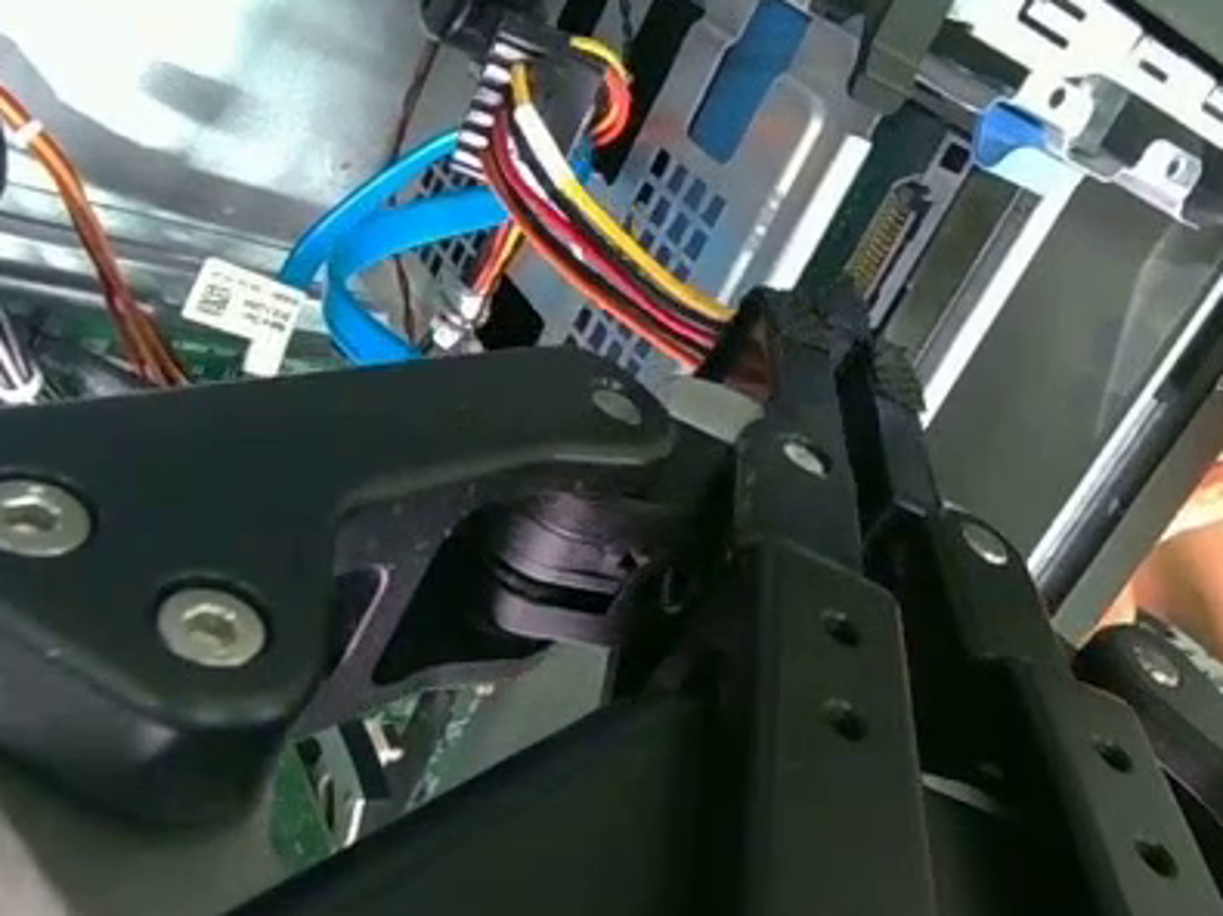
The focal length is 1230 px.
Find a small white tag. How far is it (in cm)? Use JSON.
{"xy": [230, 301], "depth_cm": 24.2}
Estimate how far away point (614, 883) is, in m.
0.07
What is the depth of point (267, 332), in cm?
25.0
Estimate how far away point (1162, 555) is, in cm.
81.5
